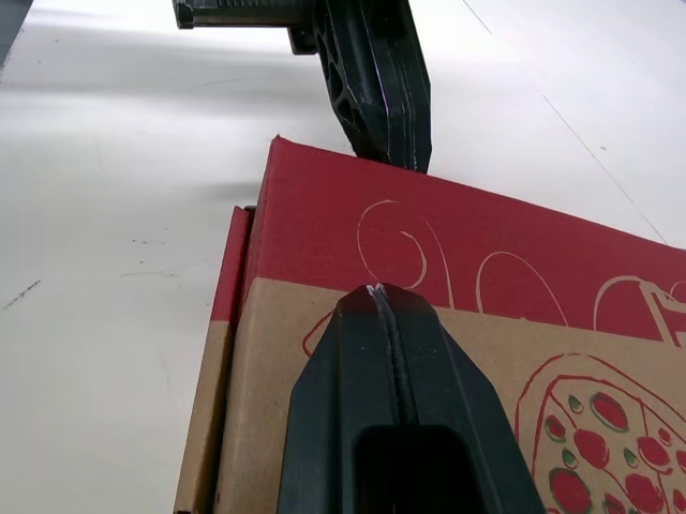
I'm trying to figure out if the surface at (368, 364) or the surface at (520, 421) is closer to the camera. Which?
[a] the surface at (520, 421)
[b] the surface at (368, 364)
b
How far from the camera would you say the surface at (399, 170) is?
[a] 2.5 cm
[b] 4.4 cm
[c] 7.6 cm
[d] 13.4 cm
d
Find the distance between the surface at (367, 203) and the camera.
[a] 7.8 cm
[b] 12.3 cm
b
